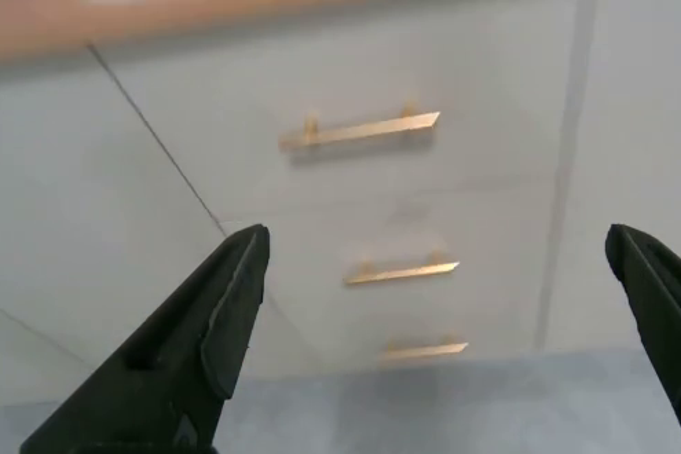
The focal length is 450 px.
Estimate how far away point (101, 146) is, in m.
0.463
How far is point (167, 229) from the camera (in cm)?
56.0
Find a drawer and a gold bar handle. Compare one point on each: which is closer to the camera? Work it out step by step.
Drawer: at (467, 59), depth ≈ 41.3 cm
Gold bar handle: at (445, 350), depth ≈ 82.4 cm
Comparison: 41.3 < 82.4
Closer: drawer
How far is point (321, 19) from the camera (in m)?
0.375
